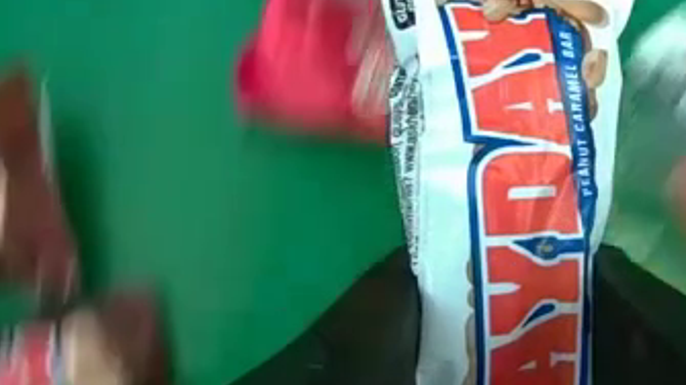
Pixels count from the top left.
Operator: please estimate depth for the spot at pixel [324, 353]
Robot: 70 mm
Operator: Give me the range from the camera to the spot at pixel [254, 316].
Robot: 145 mm
Operator: Report the depth value at the spot at pixel [267, 46].
Robot: 141 mm
Operator: Where along the depth axis is the spot at pixel [132, 33], counting from the camera?
Robot: 157 mm
Operator: how far away is the spot at pixel [275, 199] from the camera in this shot
Robot: 152 mm
Operator: Tell me if the spot at pixel [318, 277] is beyond 300 mm from the camera. Yes or no?
Robot: No
Operator: Depth estimate for the spot at pixel [269, 224], please.
Robot: 150 mm
Operator: What's the as-the-crow-flies distance from the spot at pixel [254, 316] to the spot at pixel [324, 353]?
Robot: 78 mm
